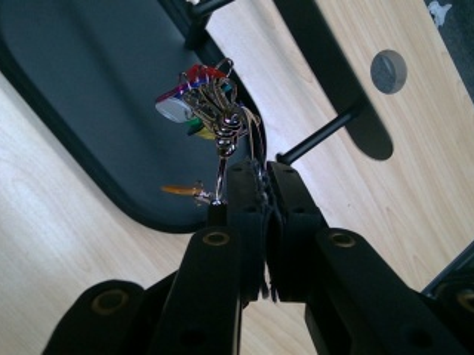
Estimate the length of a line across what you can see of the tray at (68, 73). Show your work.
Actual size ≈ 14.4 cm
Opposite edges: (55, 133), (178, 31)
Size in pixels = √((178 - 55)² + (133 - 31)²) = 160 px
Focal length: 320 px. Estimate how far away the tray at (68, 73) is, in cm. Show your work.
Depth = focal length × actual size / size in pixels = 320 × 14.4 / 160 = 28.8 cm
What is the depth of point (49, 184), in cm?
28.5
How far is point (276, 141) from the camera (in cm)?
33.6
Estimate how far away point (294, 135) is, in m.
0.34
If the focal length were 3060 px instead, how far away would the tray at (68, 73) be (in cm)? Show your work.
Depth = focal length × actual size / size in pixels = 3060 × 14.4 / 160 = 275.4 cm
